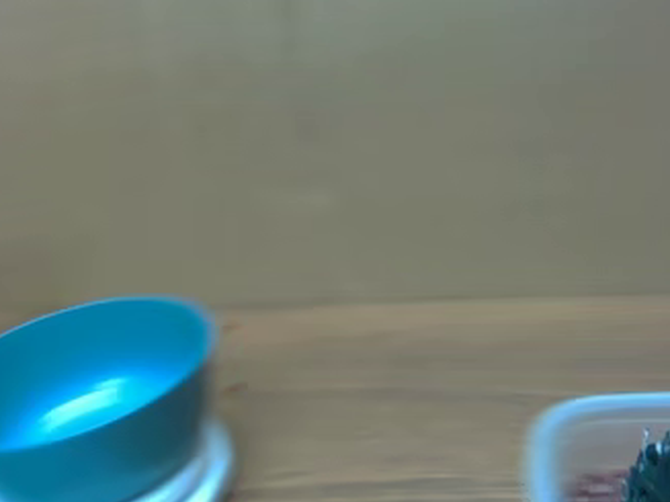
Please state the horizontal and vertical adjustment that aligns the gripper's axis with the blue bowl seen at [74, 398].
16.5 cm left / 22.6 cm down
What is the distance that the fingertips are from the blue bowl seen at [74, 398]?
41.0 cm
